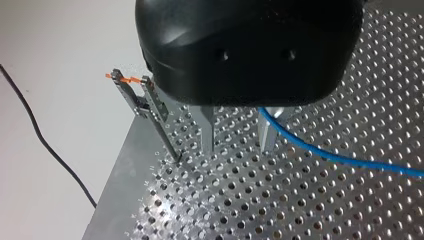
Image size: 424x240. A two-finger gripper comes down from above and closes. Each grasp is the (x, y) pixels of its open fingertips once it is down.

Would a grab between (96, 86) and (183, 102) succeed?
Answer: Yes

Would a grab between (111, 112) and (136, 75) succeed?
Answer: Yes

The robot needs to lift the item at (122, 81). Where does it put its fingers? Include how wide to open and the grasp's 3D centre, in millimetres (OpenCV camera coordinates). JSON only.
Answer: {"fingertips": [[107, 85], [171, 105]], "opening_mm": 65, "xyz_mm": [-67, -30, 266]}

